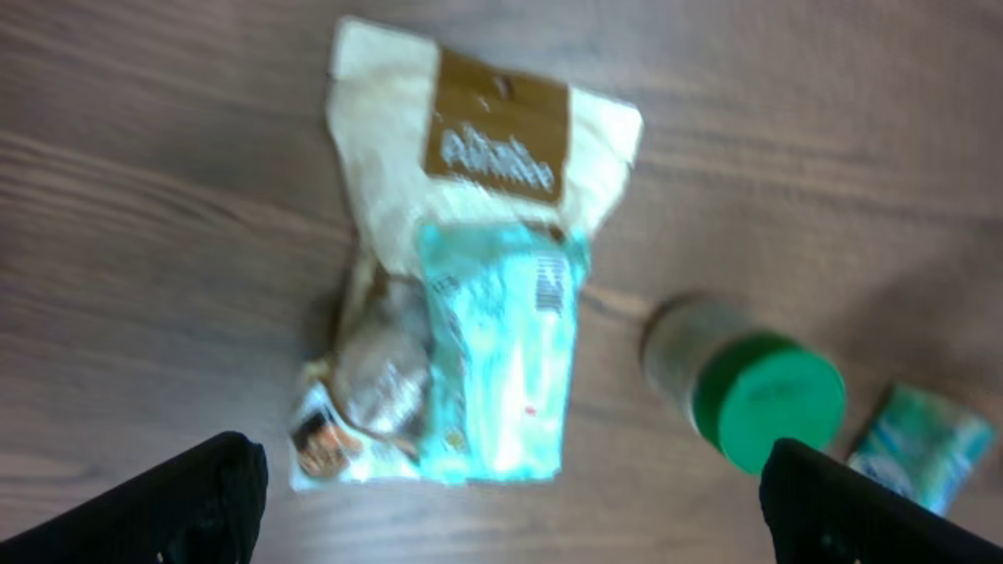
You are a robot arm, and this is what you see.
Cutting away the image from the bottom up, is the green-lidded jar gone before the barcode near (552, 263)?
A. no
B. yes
B
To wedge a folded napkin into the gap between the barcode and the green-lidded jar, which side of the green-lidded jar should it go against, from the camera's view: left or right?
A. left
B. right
A
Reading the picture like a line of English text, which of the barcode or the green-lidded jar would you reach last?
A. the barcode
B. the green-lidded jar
B
